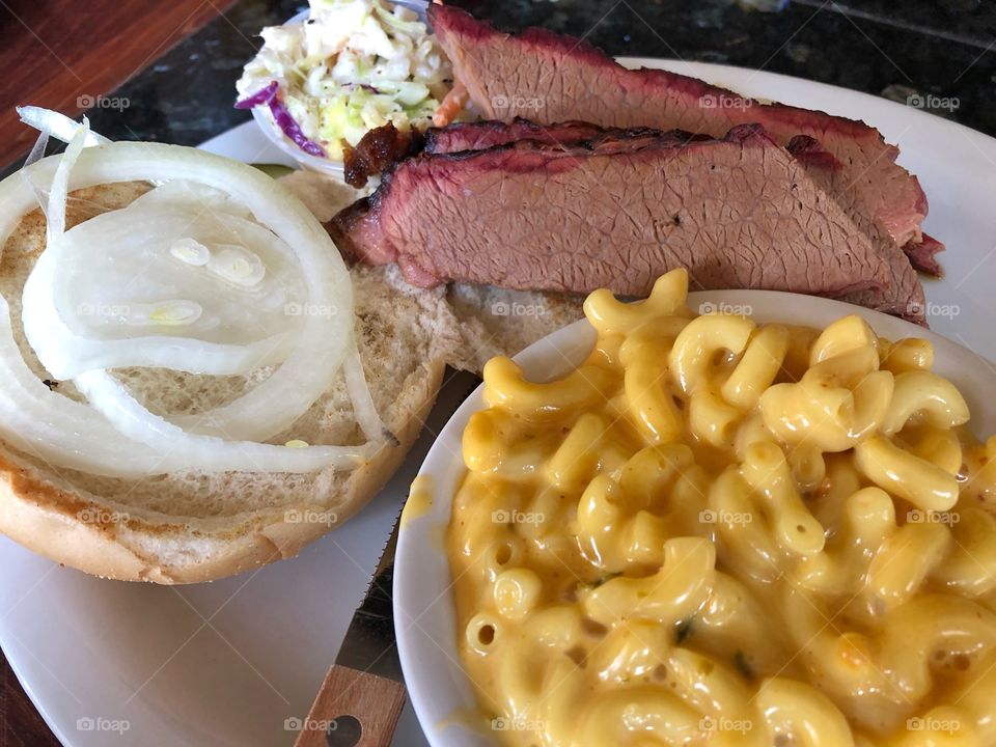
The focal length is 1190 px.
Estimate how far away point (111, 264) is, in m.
0.29
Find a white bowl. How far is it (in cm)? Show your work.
Pixel: (292, 145)
Edges: (283, 23), (306, 168)
Span in pixels = √((306 - 283)² + (168 - 23)²) = 147 px
Physical span ≈ 4.5 cm
Distance from the camera = focal length × physical span / span in pixels = 1190 × 4.5 / 147 = 36.4 cm
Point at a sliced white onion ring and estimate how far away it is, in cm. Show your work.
Pixel: (271, 214)
Edges: (115, 145), (333, 379)
Span in pixels = √((333 - 115)² + (379 - 145)²) = 320 px
Physical span ≈ 8.2 cm
Distance from the camera = focal length × physical span / span in pixels = 1190 × 8.2 / 320 = 30.5 cm
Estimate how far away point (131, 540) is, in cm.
28.1
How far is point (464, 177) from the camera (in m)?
0.32
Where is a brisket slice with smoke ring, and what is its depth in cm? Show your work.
Pixel: (614, 217)
Edges: (340, 213), (863, 233)
Span in pixels = √((863 - 340)² + (233 - 213)²) = 523 px
Physical span ≈ 13.8 cm
Distance from the camera = focal length × physical span / span in pixels = 1190 × 13.8 / 523 = 31.4 cm
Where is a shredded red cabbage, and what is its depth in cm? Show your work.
Pixel: (293, 128)
Edges: (270, 99), (319, 157)
Span in pixels = √((319 - 270)² + (157 - 99)²) = 76 px
Physical span ≈ 2.3 cm
Distance from the camera = focal length × physical span / span in pixels = 1190 × 2.3 / 76 = 36.0 cm
